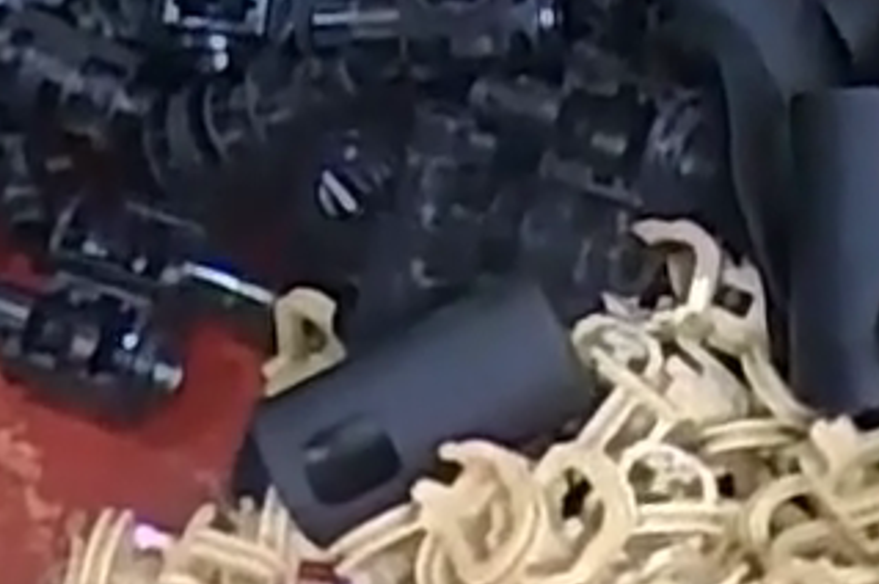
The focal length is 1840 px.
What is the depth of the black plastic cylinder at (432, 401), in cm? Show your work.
Endpoints: (238, 491), (562, 323)
Physical span ~ 7.0 cm
Span in the image = sqrt((562 - 238)**2 + (491 - 323)**2) = 365 px
Depth = focal length * physical span / span in the image = 1840 * 7.0 / 365 = 35.3 cm
